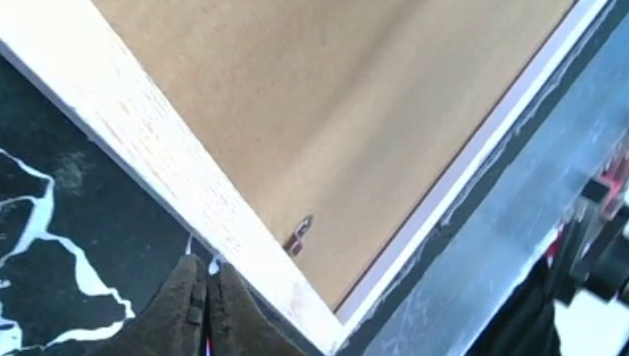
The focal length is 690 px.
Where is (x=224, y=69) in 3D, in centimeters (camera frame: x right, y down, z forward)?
(-2.2, -2.6, 16.4)

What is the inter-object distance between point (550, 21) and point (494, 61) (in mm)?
56

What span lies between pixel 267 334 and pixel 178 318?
0.014m

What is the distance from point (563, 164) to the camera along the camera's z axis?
2.213 feet

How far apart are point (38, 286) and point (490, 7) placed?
0.650 feet

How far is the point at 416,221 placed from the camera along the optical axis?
1.111ft

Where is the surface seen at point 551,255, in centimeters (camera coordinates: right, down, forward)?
(35.9, 11.9, 111.3)

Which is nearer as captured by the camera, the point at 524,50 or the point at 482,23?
the point at 482,23

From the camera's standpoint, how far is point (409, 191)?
0.321 m

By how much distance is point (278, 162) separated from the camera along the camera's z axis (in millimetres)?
209

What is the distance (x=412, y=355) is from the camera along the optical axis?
2.015 feet

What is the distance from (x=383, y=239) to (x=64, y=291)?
0.181 m

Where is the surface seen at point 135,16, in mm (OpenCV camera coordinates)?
(-35, -32, 132)

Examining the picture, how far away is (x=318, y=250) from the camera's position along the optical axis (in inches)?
10.58

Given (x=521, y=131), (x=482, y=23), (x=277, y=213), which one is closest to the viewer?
(x=277, y=213)

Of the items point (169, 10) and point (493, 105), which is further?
point (493, 105)

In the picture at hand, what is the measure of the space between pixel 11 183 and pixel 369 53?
119 millimetres

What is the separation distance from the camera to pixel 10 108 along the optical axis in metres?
0.131

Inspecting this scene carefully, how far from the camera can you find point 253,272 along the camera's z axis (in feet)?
0.696

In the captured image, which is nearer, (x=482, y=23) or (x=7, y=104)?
(x=7, y=104)

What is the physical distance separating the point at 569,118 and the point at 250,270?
0.433 metres

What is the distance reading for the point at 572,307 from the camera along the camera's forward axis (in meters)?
1.221

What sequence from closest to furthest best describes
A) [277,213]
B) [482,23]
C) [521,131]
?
1. [277,213]
2. [482,23]
3. [521,131]
